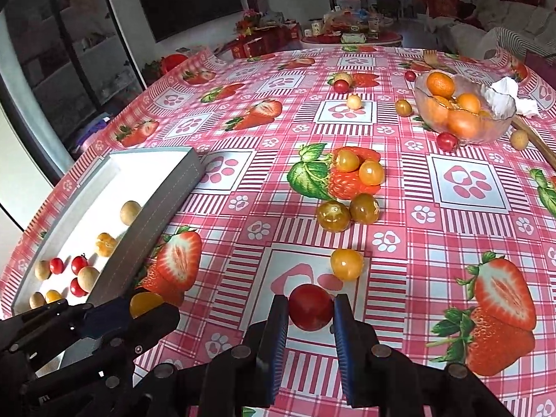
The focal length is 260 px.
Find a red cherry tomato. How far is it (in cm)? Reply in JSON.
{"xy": [309, 302], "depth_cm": 11.3}
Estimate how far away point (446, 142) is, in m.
0.214
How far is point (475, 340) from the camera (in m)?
0.123
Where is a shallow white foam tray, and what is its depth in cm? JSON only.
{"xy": [105, 189], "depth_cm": 29.0}
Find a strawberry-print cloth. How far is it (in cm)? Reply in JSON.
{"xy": [451, 208], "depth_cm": 18.4}
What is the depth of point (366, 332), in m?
0.090
